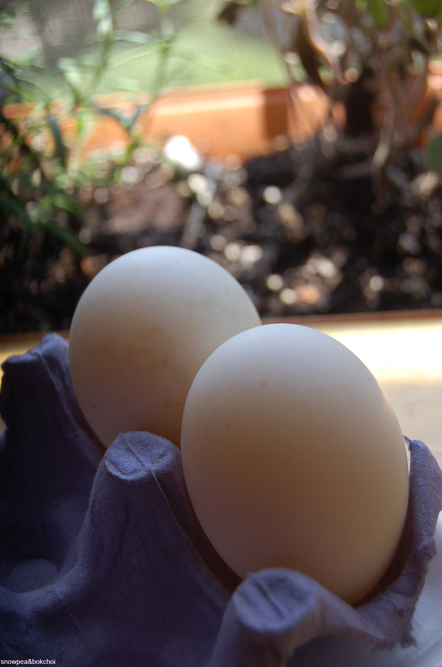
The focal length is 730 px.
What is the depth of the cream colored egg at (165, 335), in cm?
16.4
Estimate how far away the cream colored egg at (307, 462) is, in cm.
13.3
